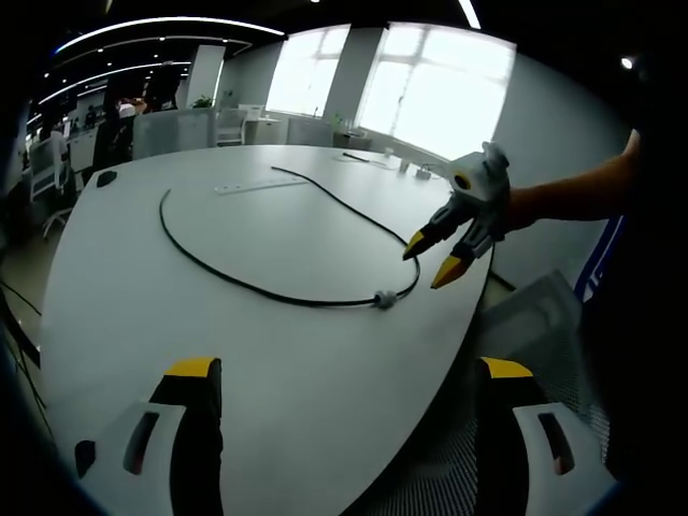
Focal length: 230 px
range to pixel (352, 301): 0.304m
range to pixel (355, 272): 0.373m
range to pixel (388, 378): 0.228m
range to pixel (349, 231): 0.485m
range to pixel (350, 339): 0.262m
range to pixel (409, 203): 0.792m
